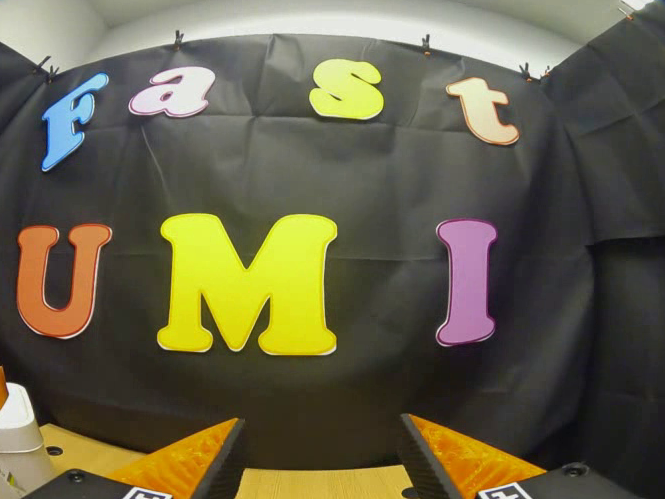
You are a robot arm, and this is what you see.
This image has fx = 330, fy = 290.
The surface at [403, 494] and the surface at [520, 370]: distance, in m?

0.431 meters

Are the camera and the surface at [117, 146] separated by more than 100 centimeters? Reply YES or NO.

NO

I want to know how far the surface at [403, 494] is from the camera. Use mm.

484 millimeters

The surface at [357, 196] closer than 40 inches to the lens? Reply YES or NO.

YES

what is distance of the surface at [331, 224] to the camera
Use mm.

642 millimeters

